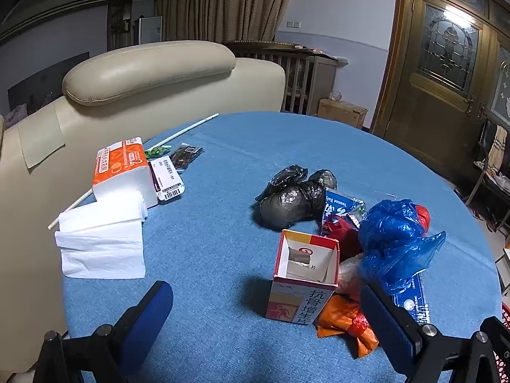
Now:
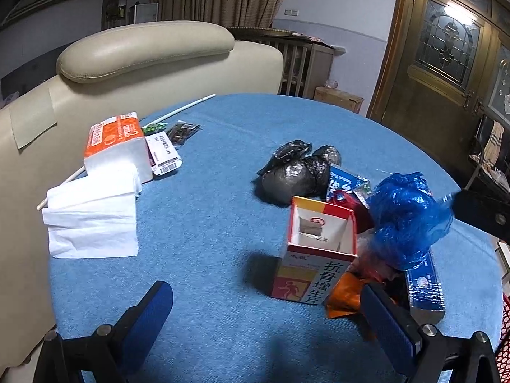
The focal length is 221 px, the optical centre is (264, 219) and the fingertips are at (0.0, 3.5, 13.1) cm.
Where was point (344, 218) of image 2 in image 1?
[330, 248]
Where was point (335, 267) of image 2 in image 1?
[319, 295]
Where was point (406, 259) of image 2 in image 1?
[389, 286]
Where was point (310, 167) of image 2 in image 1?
[305, 193]
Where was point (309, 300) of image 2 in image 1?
[300, 321]
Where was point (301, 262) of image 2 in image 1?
[288, 290]
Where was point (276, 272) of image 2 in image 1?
[269, 296]
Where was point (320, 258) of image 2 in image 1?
[305, 287]
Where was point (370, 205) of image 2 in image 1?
[359, 232]
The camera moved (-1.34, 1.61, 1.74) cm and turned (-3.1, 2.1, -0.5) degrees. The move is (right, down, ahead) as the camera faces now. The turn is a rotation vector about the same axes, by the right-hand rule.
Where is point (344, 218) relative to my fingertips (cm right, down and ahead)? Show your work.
In image 1: (330, 248)
Lens distortion: small
With the camera's turn undone = (330, 248) rotated by (3.1, -2.1, 0.5) degrees = (321, 236)
Disparity in x = 321 - 344 = -23 px
Pixels from centre = 321 - 264 = 57 px
Depth = (focal length * move right - pixels from centre * move ahead) / disparity = (221 * (-1.34) - 57 * 1.74) / (-23) = (-296.14 - 99.18) / (-23) = -395.32 / (-23) = 17.2 cm
Right of the camera ≈ 6.6 cm
Down from the camera ≈ -0.2 cm
From the fingertips = (right, down, depth) - fingertips = (6.6, -0.2, 17.2) - (0.0, 3.5, 13.1) = (6.6, -3.7, 4.1) cm
Is that point where the fingertips would close? no
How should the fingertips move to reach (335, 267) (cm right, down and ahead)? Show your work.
In image 1: (319, 295)
Lens distortion: small
With the camera's turn undone = (319, 295) rotated by (3.1, -2.1, 0.5) degrees = (309, 282)
Disparity in x = 309 - 335 = -26 px
Pixels from centre = 309 - 264 = 45 px
Depth = (focal length * move right - pixels from centre * move ahead) / disparity = (221 * (-1.34) - 45 * 1.74) / (-26) = (-296.14 - 78.3) / (-26) = -374.44 / (-26) = 14.4 cm
Right of the camera ≈ 4.9 cm
Down from the camera ≈ 3.3 cm
From the fingertips = (right, down, depth) - fingertips = (4.9, 3.3, 14.4) - (0.0, 3.5, 13.1) = (4.9, -0.2, 1.3) cm
Is that point where the fingertips would close? maybe
